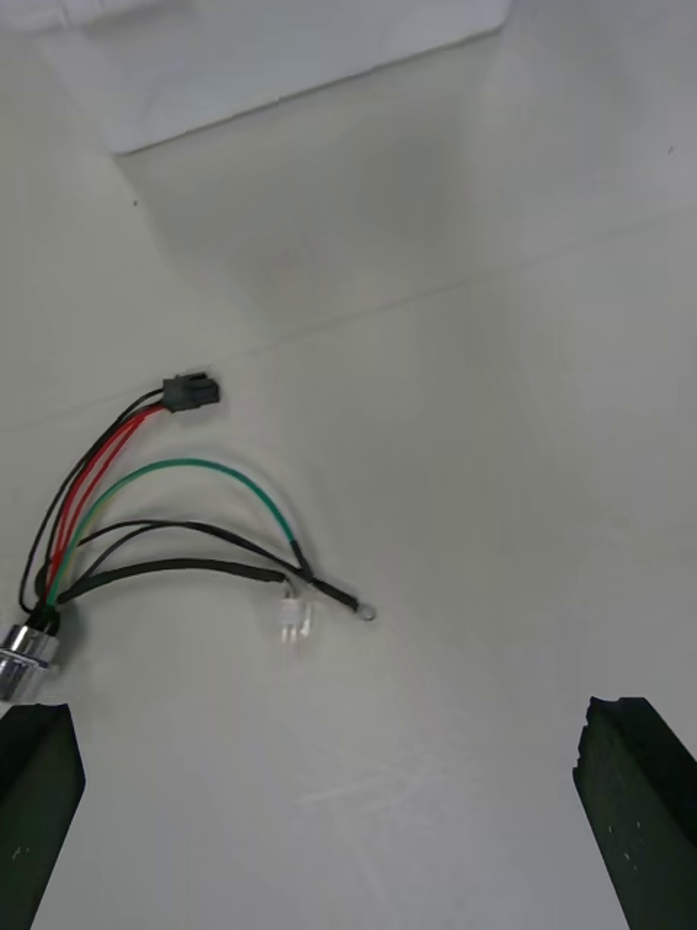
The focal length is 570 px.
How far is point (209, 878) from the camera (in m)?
0.231
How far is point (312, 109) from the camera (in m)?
0.306
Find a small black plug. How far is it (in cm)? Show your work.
Location: (182, 393)
Edges: (162, 396), (218, 385)
Apparent size = sqrt((218 - 162)**2 + (396 - 385)**2) = 57 px
Real size ~ 2.6 cm
Depth = focal length * real size / apparent size = 570 * 2.6 / 57 = 26.0 cm
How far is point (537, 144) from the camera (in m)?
0.291
